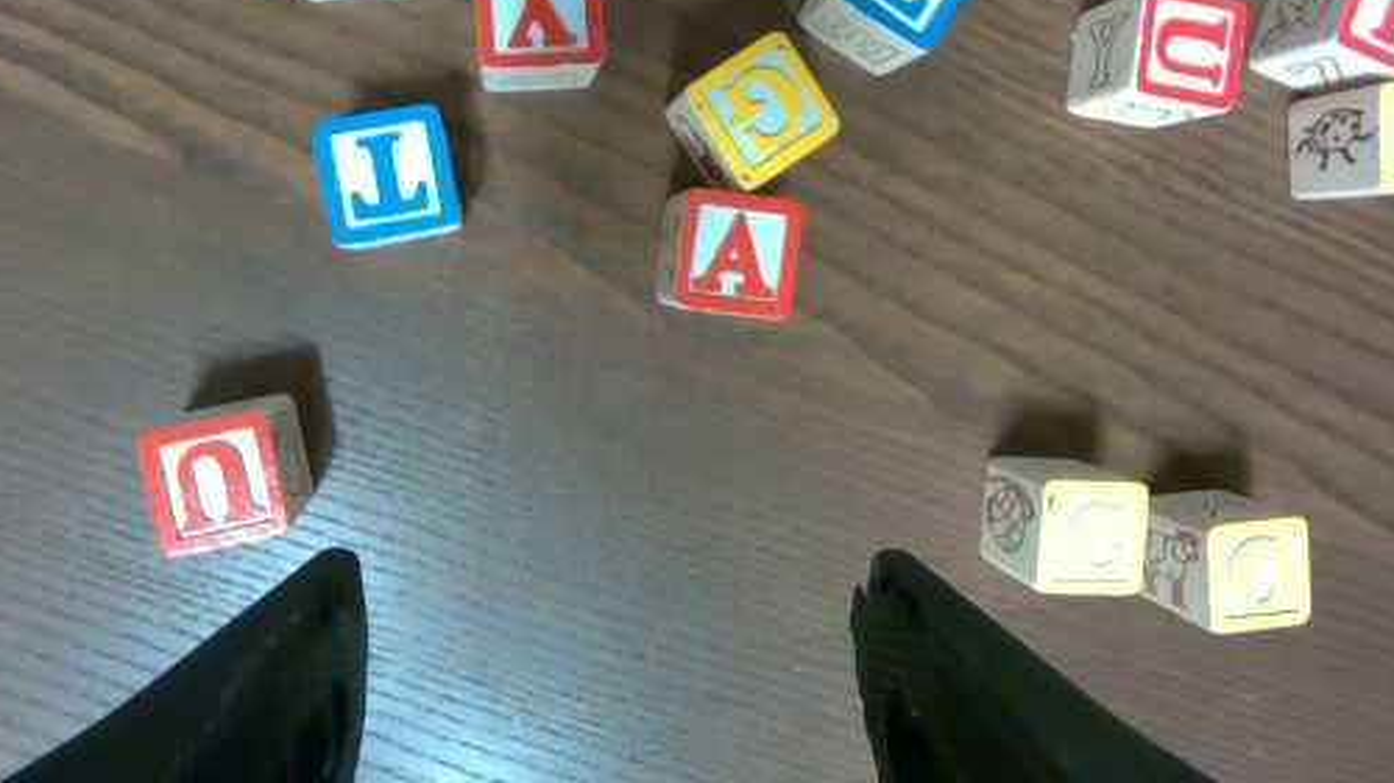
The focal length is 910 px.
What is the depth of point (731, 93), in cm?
22.4
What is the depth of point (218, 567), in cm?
24.1
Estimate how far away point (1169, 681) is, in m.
0.273
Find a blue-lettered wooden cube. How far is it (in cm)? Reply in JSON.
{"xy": [380, 151], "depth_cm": 21.5}
